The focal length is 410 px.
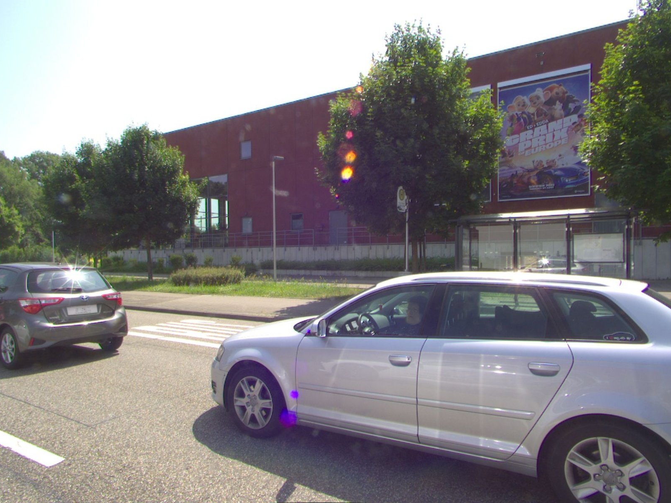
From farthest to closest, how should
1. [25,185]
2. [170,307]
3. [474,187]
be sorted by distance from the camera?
1. [25,185]
2. [474,187]
3. [170,307]

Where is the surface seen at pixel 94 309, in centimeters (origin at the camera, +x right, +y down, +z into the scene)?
(-383, 89, 639)

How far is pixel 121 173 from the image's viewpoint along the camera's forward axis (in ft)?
65.4

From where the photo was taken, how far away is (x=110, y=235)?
2125 centimetres

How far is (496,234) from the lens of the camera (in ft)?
77.6

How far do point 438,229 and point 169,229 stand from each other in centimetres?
1387

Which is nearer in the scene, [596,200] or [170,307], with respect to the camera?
[170,307]

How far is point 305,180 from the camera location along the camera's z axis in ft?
98.1

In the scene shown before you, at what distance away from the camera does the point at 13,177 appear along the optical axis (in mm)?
74362

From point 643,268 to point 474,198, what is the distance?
1147cm

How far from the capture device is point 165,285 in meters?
18.9

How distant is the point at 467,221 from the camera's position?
1213 centimetres

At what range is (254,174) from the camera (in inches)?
1272

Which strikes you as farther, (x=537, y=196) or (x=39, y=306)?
(x=537, y=196)

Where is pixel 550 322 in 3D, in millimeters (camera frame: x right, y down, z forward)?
(1644, 525, 3215)

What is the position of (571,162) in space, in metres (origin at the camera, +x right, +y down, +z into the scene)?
(12.17, -4.45, 21.88)

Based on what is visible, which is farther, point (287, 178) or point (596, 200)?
point (287, 178)

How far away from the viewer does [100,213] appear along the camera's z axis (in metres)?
20.3

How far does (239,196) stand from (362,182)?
22.2 m

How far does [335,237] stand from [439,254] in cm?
801

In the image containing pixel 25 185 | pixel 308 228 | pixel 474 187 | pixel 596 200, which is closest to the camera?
pixel 474 187

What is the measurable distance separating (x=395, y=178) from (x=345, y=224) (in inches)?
654

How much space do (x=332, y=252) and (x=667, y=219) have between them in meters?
18.2
